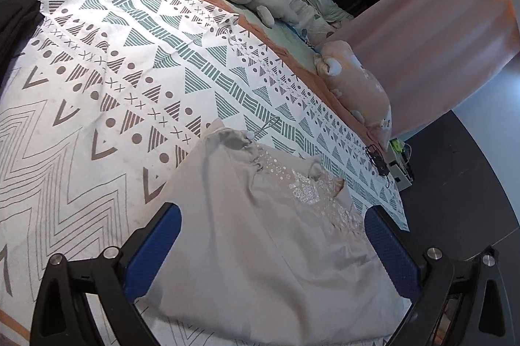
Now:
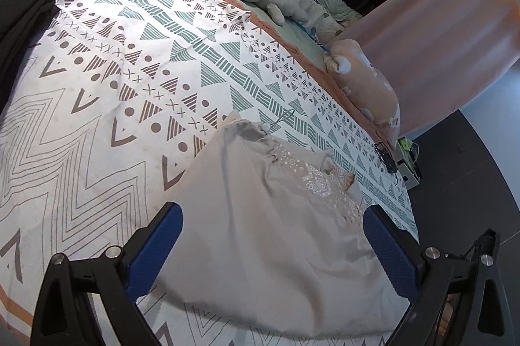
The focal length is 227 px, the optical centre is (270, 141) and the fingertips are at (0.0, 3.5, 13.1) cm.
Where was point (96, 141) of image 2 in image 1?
[76, 155]
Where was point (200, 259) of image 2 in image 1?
[182, 273]
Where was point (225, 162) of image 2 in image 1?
[207, 172]
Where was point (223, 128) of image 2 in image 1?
[205, 137]
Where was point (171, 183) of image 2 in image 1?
[152, 195]
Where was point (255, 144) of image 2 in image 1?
[239, 153]
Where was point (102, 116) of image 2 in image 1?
[82, 129]
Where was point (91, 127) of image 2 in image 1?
[71, 141]
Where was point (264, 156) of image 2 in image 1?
[248, 164]
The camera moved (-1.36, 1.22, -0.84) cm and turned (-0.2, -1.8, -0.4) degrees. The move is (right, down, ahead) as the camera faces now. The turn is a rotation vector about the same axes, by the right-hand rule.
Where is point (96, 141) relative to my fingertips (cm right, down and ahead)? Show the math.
Same point in image 1: (76, 155)
Lens distortion: too large to triangulate
Depth by eye ≈ 18.7 cm
Right of the camera ≈ -18.3 cm
Down from the camera ≈ 0.0 cm
Offset = (right, down, depth) - fingertips = (-18.3, 0.0, 18.7) - (0.0, 3.5, 13.1) = (-18.3, -3.5, 5.6) cm
Between the fingers? no
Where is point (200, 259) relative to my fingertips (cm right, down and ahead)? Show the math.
Same point in image 1: (182, 273)
Lens distortion: too large to triangulate
Depth by eye ≈ 20.3 cm
Right of the camera ≈ -7.2 cm
Down from the camera ≈ 12.2 cm
Offset = (right, down, depth) - fingertips = (-7.2, 12.2, 20.3) - (0.0, 3.5, 13.1) = (-7.2, 8.7, 7.2) cm
Between the fingers? no
